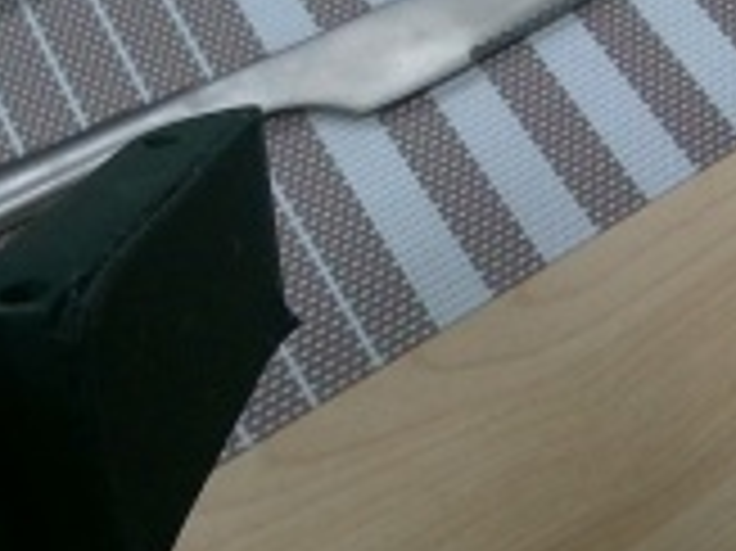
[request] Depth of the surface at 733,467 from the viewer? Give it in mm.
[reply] 161
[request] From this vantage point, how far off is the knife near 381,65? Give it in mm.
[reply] 195
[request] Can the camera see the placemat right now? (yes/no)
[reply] yes
